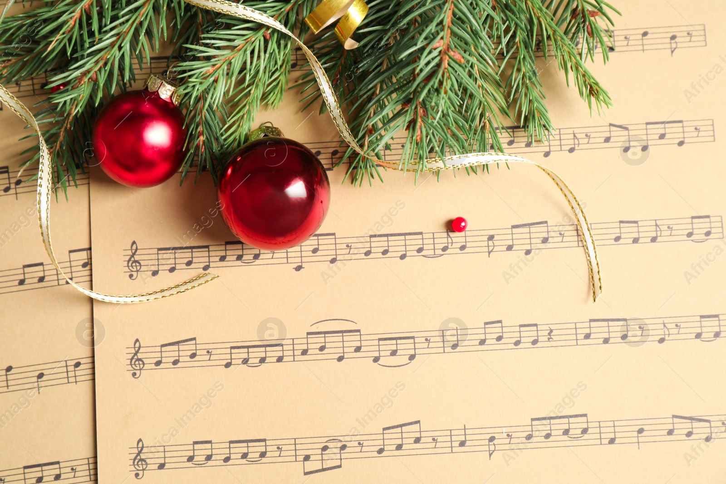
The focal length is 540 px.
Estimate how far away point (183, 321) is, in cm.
22.2
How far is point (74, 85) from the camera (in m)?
0.198
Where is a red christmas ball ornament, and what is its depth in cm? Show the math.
Position in the image: (273, 191)
Edges: (267, 125), (279, 249)
Apparent size = sqrt((279 - 267)**2 + (249 - 125)**2) = 125 px
Real size ~ 4.5 cm
Distance = focal length * real size / apparent size = 540 * 4.5 / 125 = 19.4 cm
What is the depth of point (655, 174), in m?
0.229
